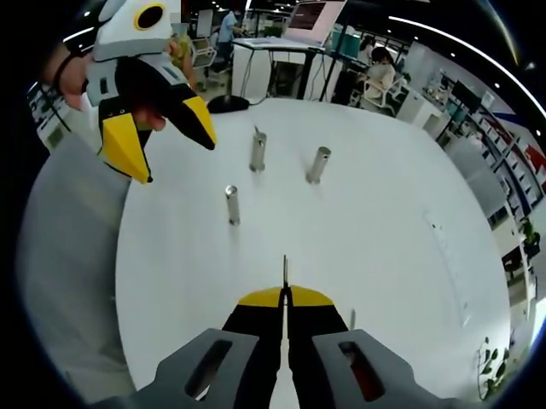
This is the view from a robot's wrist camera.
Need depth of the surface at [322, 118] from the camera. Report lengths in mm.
443 millimeters.
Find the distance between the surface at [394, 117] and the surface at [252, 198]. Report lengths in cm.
365.4 centimeters.
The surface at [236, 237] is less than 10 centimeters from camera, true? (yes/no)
No.
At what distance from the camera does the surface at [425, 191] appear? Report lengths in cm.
36.2 centimeters.
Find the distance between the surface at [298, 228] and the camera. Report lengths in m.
0.244 meters.
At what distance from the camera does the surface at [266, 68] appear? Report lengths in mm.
1436 millimeters.
